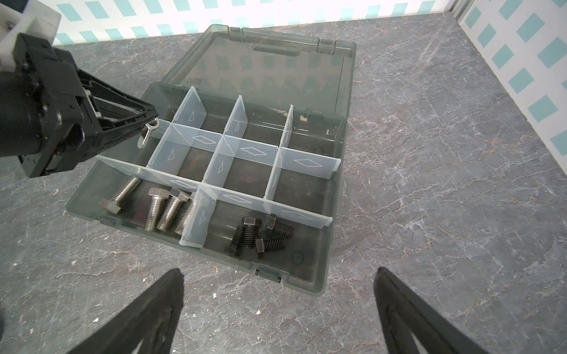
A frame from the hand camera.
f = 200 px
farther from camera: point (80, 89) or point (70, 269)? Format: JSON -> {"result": "point (70, 269)"}
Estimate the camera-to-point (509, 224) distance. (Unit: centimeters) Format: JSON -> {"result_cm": 24.3}
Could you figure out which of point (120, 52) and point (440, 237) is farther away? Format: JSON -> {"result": "point (120, 52)"}
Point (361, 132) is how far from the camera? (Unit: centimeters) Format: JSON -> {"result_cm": 30.7}
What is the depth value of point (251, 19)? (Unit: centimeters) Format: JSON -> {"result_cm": 45.4}
